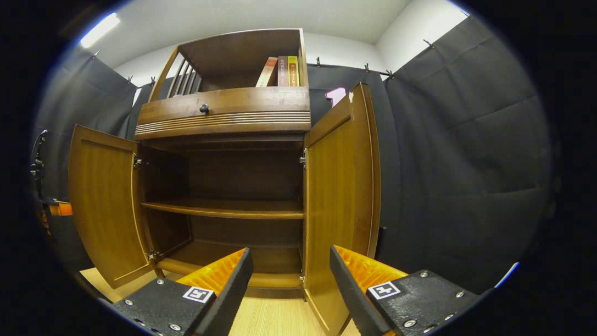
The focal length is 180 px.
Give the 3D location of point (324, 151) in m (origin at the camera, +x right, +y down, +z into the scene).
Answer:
(0.049, -0.034, 0.320)

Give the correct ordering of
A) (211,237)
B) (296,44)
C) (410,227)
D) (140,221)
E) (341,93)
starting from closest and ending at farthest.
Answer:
(140,221)
(296,44)
(211,237)
(410,227)
(341,93)

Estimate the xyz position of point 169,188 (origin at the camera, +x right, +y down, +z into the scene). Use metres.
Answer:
(-0.540, 0.103, 0.588)

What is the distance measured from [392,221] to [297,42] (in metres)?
1.239

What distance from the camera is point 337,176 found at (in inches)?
10.27

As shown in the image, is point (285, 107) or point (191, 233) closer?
point (285, 107)

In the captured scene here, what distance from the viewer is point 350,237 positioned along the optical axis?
206 millimetres

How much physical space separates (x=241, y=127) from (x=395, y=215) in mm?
1017

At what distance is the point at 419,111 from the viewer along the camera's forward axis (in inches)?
32.98

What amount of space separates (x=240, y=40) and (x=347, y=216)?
911mm

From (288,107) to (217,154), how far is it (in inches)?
19.73

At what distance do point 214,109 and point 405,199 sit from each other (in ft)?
3.655

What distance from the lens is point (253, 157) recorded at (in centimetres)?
77.8

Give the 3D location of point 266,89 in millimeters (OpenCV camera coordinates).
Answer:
(-87, -252, 448)

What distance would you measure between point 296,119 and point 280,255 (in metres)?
0.627

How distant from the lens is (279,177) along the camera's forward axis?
77.4 centimetres

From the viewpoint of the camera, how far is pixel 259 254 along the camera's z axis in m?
0.675

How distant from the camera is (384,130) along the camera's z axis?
1.010 m

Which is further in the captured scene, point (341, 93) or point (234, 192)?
point (341, 93)

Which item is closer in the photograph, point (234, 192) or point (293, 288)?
point (293, 288)

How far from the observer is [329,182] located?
0.295m

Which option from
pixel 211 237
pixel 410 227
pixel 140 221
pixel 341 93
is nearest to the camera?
pixel 140 221

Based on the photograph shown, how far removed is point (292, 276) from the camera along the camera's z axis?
50.7cm
